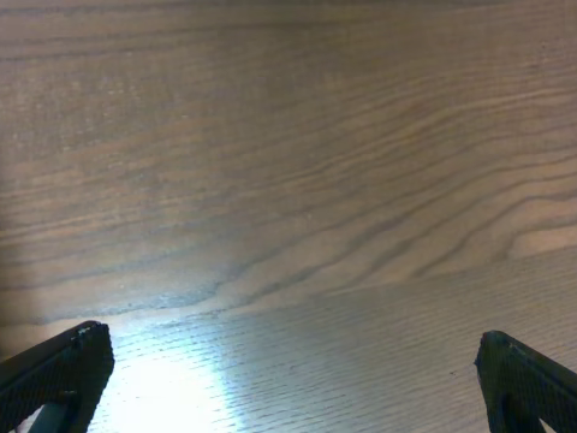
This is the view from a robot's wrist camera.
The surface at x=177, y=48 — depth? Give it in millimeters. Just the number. 262
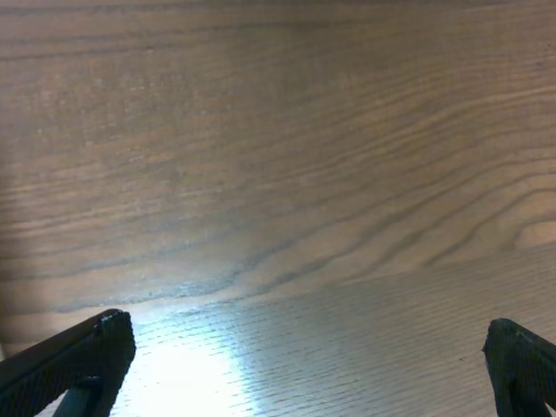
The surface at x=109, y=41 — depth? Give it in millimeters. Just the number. 264
